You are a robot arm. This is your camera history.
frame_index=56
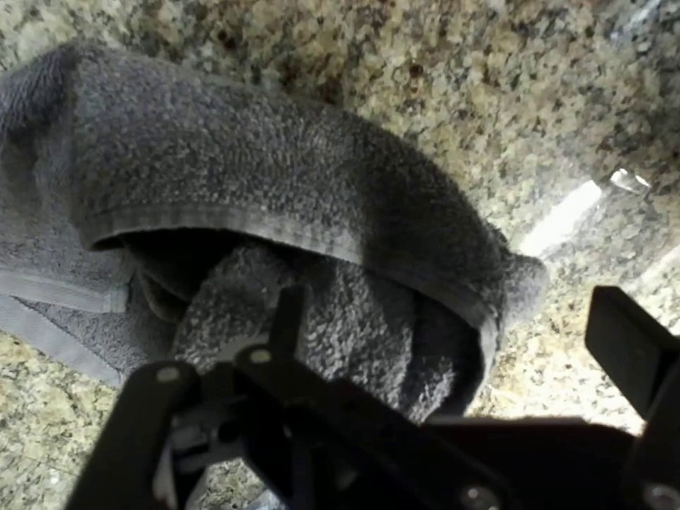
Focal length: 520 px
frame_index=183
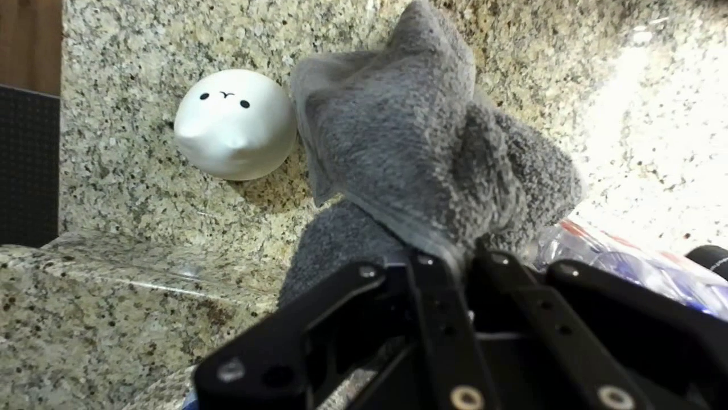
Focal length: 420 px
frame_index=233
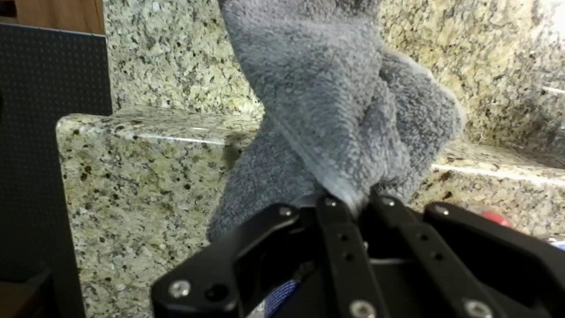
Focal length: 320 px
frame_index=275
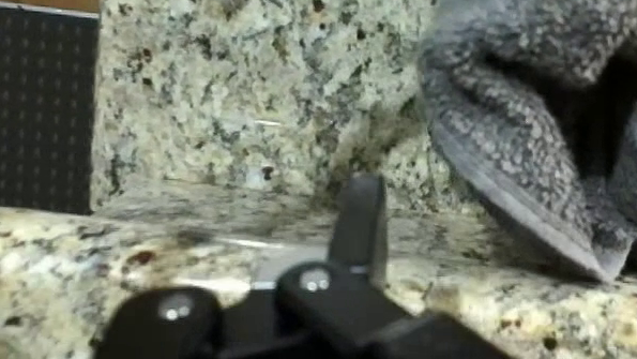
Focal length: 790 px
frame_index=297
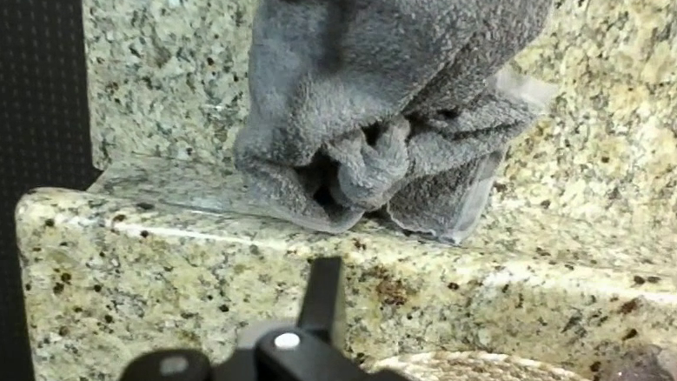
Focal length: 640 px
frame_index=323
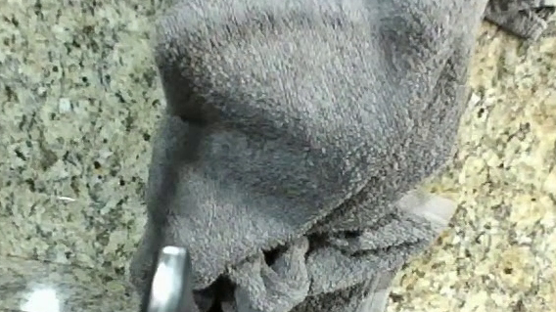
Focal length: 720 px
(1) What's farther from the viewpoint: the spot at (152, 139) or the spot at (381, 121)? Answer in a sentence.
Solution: Given the spot at (152, 139) and the spot at (381, 121), the farther one from the lens is the spot at (152, 139).
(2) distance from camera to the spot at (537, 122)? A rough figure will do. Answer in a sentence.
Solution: The camera sees the spot at (537, 122) at a depth of 50 cm.
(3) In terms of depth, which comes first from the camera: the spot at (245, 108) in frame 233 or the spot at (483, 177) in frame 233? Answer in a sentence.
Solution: From the camera's viewpoint, the closer of the spot at (245, 108) in frame 233 and the spot at (483, 177) in frame 233 is the spot at (483, 177) in frame 233.
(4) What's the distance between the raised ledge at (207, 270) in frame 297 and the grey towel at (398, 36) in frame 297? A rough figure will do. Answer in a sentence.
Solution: The raised ledge at (207, 270) in frame 297 and the grey towel at (398, 36) in frame 297 sit about 20 cm from each other.
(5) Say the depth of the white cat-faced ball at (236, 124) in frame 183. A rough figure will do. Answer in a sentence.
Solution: From where the picture was taken, the white cat-faced ball at (236, 124) in frame 183 is about 37 cm away.
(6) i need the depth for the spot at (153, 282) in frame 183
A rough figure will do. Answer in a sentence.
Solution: From the lens, the spot at (153, 282) in frame 183 is about 45 cm away.
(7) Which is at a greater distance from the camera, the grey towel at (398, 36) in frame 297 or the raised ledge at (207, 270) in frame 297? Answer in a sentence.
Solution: Of the grey towel at (398, 36) in frame 297 and the raised ledge at (207, 270) in frame 297, the one sitting further away is the raised ledge.
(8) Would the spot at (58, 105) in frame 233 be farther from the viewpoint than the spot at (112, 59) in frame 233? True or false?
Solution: true
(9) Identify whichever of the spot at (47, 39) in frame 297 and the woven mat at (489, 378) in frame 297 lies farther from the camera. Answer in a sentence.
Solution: Measured from the camera, the farther of the spot at (47, 39) in frame 297 and the woven mat at (489, 378) in frame 297 is the spot at (47, 39) in frame 297.
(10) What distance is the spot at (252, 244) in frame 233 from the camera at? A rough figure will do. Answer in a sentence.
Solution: The spot at (252, 244) in frame 233 sits 10 cm from the camera.
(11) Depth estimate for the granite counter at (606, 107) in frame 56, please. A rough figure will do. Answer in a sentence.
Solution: The depth at the granite counter at (606, 107) in frame 56 is 26 cm.
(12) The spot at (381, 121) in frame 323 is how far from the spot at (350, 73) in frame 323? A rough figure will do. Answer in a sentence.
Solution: The direct distance between the spot at (350, 73) in frame 323 and the spot at (381, 121) in frame 323 works out to 3 cm.
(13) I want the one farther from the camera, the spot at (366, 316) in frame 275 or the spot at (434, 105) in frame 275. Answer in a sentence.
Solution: Of the spot at (366, 316) in frame 275 and the spot at (434, 105) in frame 275, the more remote from the camera is the spot at (434, 105) in frame 275.
